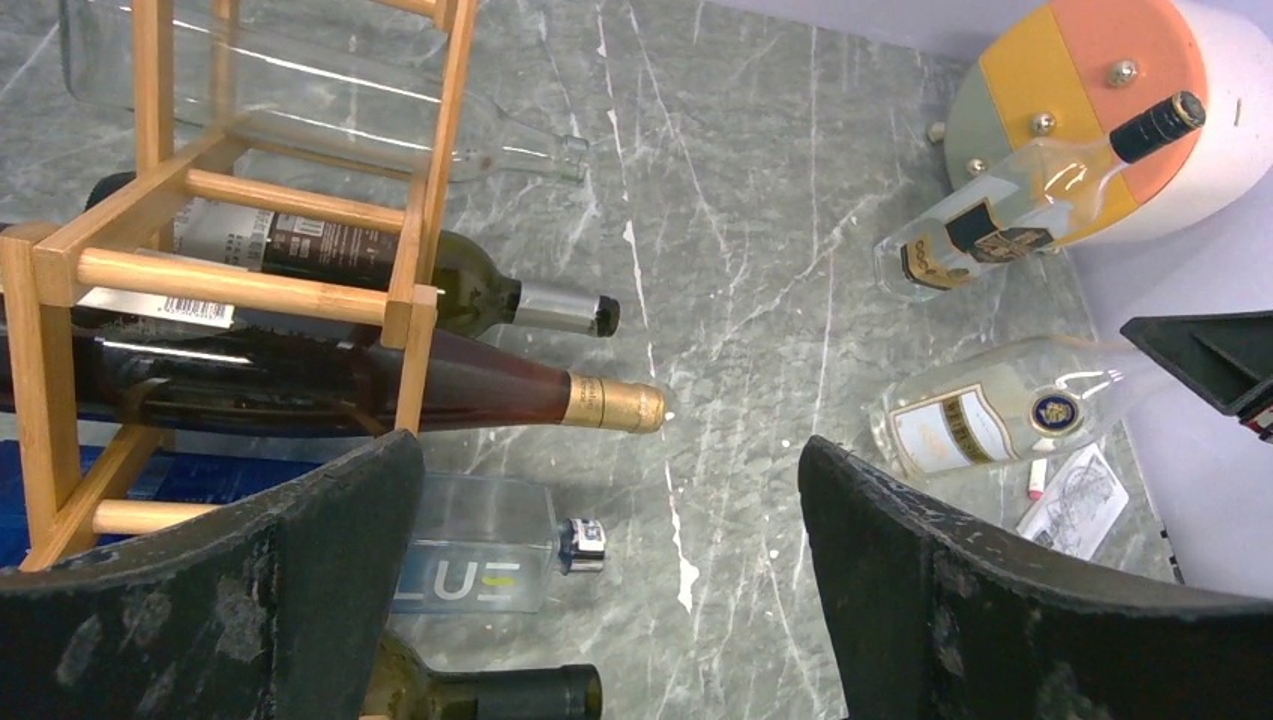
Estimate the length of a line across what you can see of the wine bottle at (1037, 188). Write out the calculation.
True size ≈ 8.2 cm
Edge pixels: (1017, 150), (1063, 237)
Size in pixels = √((1063 − 1017)² + (237 − 150)²) = 98 px
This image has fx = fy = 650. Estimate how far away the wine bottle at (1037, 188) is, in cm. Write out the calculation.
Depth = focal length × true size / size in pixels = 650 × 8.2 / 98 = 54.4 cm
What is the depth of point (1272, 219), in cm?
67.1
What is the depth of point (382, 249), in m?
0.336
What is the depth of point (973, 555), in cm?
8.1
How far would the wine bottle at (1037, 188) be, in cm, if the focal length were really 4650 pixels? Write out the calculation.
Depth = focal length × true size / size in pixels = 4650 × 8.2 / 98 = 389.1 cm
